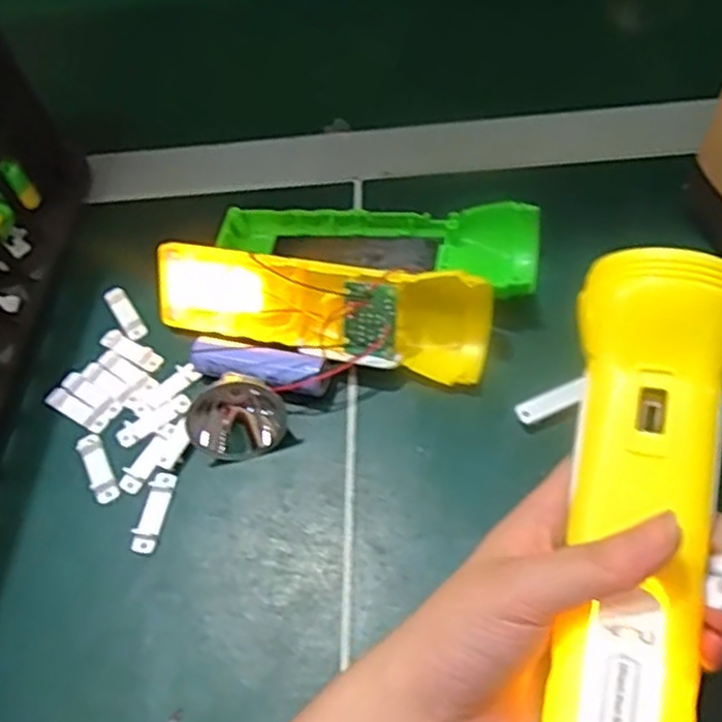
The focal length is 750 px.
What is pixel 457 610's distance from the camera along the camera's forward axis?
236 mm

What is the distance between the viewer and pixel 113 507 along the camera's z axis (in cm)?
34.3

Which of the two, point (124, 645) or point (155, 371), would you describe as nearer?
point (124, 645)

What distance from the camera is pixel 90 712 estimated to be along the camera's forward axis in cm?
29.8

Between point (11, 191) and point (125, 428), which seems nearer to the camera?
point (125, 428)

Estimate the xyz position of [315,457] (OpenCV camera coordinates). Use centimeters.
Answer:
(-2.1, 4.4, 34.5)

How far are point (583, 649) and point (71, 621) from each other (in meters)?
0.21

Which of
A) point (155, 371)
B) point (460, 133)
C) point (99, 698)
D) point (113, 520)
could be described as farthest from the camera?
point (460, 133)

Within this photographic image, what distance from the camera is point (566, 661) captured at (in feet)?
0.75

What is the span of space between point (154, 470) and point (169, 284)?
0.315 ft

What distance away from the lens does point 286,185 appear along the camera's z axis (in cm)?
43.7

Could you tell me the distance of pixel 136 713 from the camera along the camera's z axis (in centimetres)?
29.6

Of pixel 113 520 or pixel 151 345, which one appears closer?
pixel 113 520

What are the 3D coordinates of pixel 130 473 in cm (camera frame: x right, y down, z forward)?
(-10.7, 5.2, 34.8)

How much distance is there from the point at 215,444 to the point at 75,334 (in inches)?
4.92

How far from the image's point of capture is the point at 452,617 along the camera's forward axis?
9.27 inches

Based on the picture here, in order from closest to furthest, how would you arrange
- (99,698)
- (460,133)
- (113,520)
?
(99,698) → (113,520) → (460,133)

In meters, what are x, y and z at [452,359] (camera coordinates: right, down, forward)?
(0.043, 0.000, 0.355)

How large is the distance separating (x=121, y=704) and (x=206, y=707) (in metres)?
0.04

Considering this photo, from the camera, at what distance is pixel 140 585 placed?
32.3 centimetres

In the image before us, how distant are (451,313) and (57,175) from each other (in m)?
0.25

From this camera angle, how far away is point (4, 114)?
396 mm

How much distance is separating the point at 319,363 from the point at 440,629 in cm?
14.8
